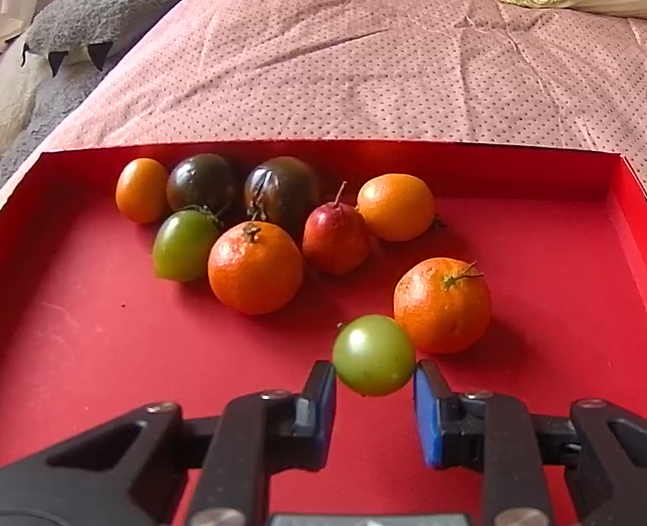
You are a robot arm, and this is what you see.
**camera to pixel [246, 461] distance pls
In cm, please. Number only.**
7.9

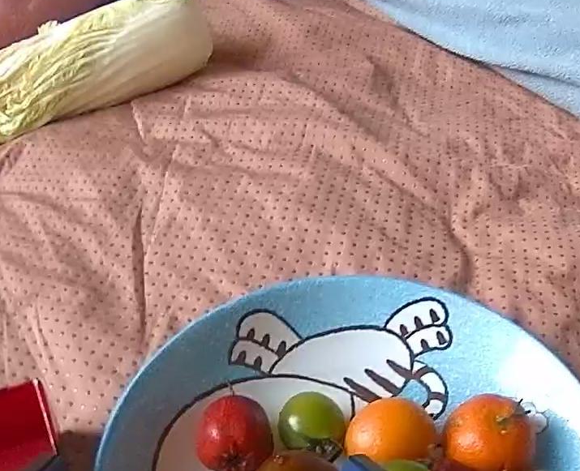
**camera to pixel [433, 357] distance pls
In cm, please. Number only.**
26.7

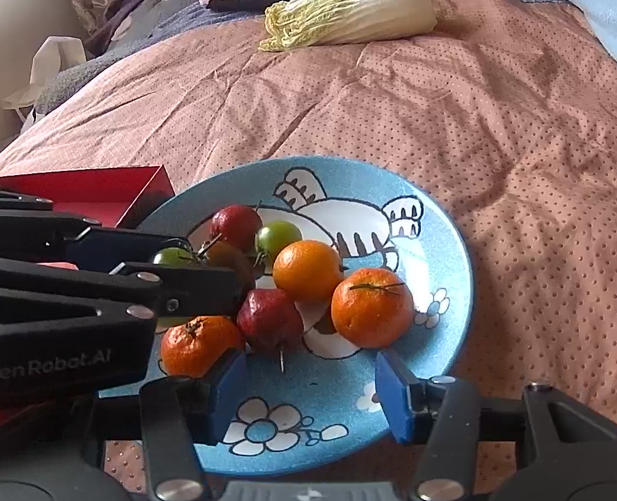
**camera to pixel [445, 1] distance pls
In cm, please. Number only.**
48.0

